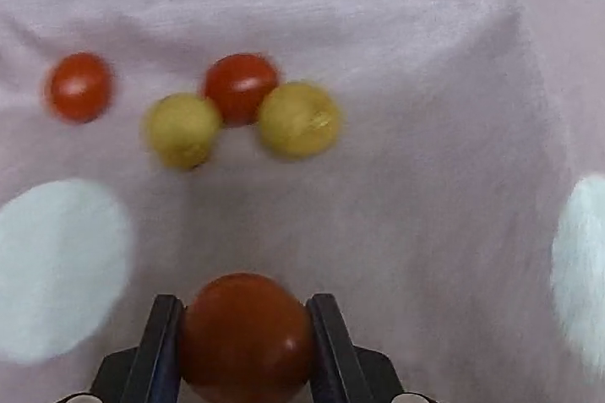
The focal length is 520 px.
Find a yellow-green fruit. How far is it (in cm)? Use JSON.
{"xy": [183, 124], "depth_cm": 17.4}
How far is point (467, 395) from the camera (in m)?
0.117
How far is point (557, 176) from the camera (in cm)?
12.6
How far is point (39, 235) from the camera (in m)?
0.182
